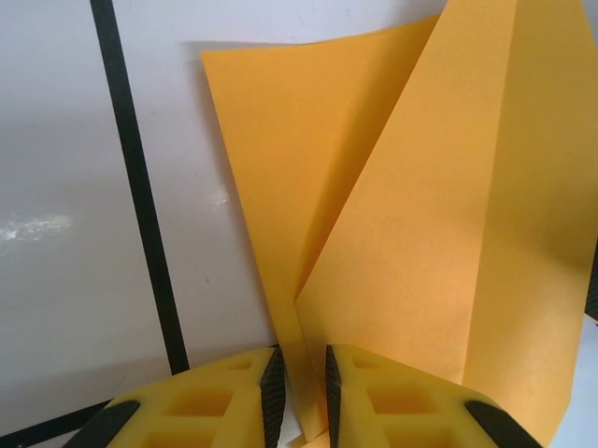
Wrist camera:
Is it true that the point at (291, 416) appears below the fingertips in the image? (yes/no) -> yes
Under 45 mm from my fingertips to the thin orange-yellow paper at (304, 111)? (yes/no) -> no
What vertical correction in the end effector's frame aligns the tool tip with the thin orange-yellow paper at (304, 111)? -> up: 58 mm
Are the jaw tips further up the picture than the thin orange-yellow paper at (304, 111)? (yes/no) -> no
